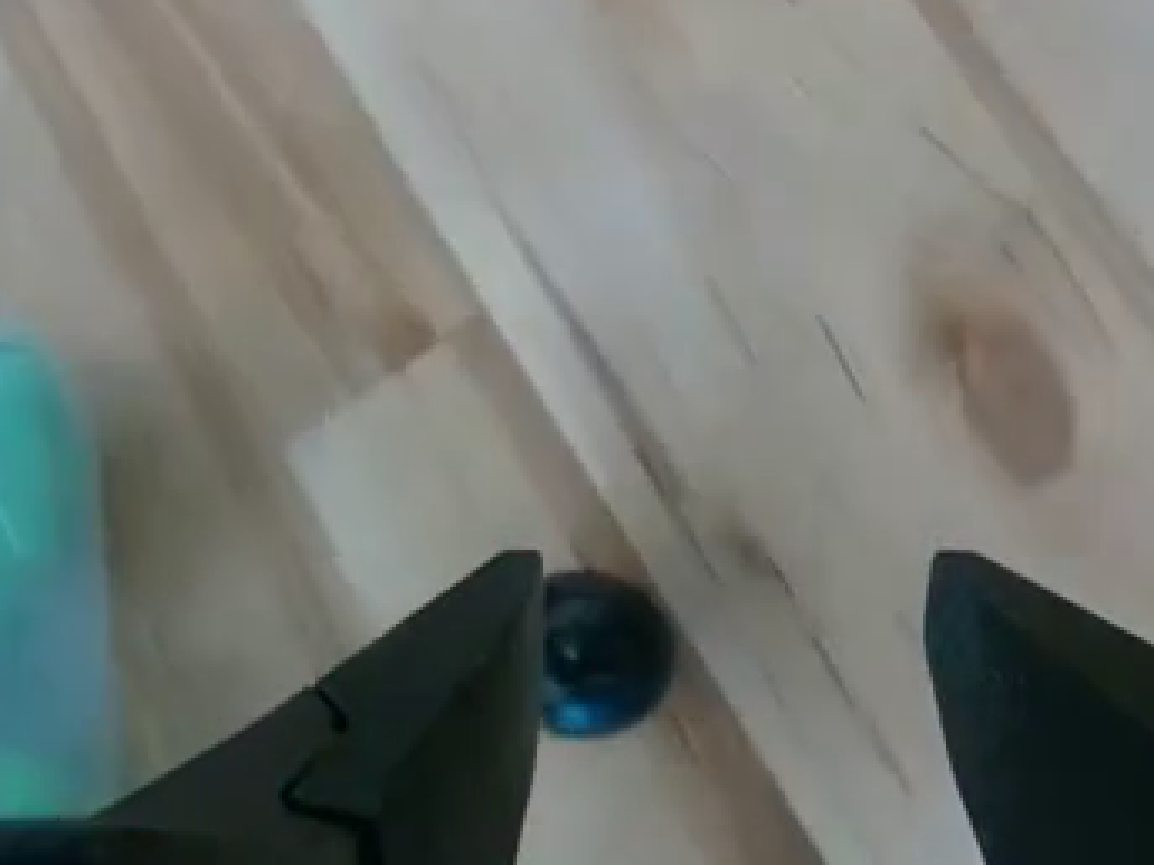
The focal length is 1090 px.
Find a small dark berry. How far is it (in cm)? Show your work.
Pixel: (598, 658)
Edge pixels: (608, 574), (608, 735)
Size in the image = 735 - 574 = 161 px
True size ≈ 2.5 cm
Depth = focal length * true size / size in the image = 1090 * 2.5 / 161 = 16.9 cm
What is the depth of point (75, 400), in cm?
19.2
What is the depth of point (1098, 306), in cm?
17.4
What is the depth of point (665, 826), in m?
0.175
